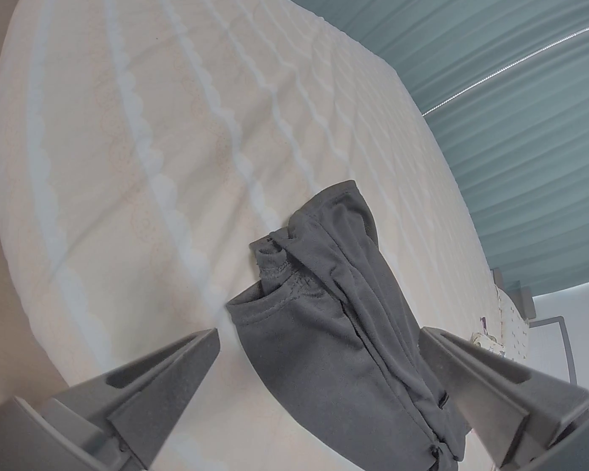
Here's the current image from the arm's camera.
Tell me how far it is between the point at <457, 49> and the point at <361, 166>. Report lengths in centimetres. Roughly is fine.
roughly 150 centimetres
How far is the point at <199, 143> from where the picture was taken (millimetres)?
roughly 163 millimetres
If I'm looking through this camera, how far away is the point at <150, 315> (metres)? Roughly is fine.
roughly 0.11 metres
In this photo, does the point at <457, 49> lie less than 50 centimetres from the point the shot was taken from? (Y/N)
N
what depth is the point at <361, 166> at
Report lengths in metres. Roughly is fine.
roughly 0.32 metres
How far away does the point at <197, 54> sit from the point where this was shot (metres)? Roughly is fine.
roughly 0.18 metres
